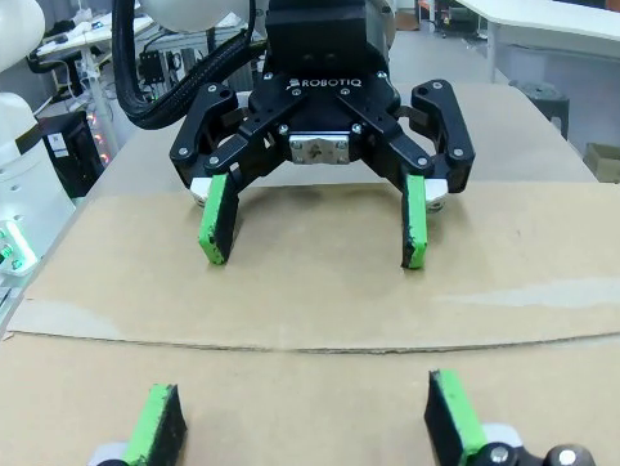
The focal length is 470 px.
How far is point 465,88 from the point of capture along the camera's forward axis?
0.697m

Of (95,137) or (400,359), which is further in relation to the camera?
(95,137)

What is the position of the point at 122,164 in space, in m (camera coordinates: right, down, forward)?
(-0.237, -0.090, 0.555)

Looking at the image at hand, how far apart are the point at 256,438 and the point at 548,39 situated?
1.501 metres

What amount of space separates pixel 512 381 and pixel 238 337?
11.0 centimetres

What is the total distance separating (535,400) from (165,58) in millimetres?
2041

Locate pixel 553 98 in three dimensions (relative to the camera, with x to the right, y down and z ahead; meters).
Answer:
(1.221, -0.678, 2.044)

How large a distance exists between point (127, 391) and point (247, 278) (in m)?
0.088

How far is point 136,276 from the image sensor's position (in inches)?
9.04

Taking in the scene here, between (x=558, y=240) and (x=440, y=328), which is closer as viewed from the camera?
(x=440, y=328)

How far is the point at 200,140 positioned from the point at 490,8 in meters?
1.467

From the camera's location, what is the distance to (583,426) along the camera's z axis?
12.5cm

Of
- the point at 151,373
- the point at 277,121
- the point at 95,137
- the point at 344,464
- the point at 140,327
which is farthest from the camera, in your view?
the point at 95,137

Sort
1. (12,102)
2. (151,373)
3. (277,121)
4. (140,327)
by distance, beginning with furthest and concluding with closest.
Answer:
(12,102)
(277,121)
(140,327)
(151,373)

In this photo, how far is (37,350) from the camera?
7.53 inches

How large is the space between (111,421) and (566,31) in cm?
151.0

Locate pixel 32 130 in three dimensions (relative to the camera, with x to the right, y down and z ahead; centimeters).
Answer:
(-37.5, -14.4, 54.6)

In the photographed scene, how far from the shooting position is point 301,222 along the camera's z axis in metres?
0.255

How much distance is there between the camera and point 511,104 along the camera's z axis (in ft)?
2.102

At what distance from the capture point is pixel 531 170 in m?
0.480

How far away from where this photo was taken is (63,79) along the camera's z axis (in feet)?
11.915

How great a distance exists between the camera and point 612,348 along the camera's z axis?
14.7cm
